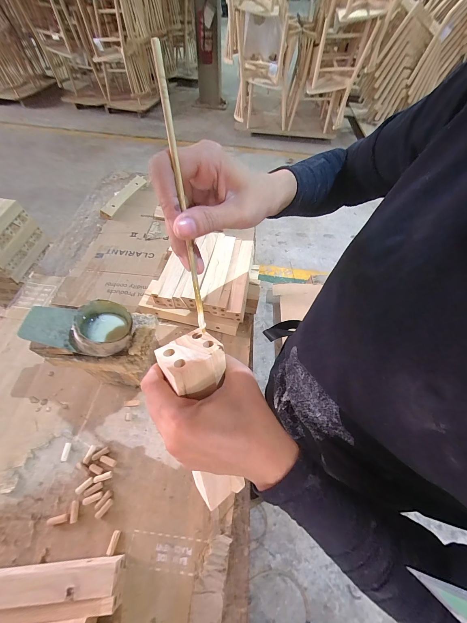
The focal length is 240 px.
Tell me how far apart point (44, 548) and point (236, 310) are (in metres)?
0.511

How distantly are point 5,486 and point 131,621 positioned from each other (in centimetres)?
29.5

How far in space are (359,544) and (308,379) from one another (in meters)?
0.159

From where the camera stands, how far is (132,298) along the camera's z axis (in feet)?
2.123

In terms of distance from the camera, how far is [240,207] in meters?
0.195

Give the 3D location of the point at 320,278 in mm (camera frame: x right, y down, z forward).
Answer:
(580, -219, 1582)

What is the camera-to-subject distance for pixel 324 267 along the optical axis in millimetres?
1786

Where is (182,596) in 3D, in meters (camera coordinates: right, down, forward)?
(-0.075, 0.423, 0.354)

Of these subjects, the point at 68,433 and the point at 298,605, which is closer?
the point at 68,433

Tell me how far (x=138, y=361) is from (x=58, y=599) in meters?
0.325

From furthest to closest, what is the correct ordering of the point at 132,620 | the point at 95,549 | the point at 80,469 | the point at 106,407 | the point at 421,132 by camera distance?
the point at 106,407
the point at 80,469
the point at 95,549
the point at 132,620
the point at 421,132

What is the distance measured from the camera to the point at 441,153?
7.28 inches

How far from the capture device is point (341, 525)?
0.186 meters

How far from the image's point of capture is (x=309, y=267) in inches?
72.35

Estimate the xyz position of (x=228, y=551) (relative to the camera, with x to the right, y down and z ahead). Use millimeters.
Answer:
(-9, 381, 379)

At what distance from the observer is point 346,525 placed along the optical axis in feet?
0.611

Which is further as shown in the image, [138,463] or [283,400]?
[138,463]

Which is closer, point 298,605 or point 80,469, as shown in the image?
point 80,469

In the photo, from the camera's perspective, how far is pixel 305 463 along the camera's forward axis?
0.191m

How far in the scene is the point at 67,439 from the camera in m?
0.460

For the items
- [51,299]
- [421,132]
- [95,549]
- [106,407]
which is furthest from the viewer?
[51,299]

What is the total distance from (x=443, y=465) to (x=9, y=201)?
132.2 cm

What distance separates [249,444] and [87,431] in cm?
43.3
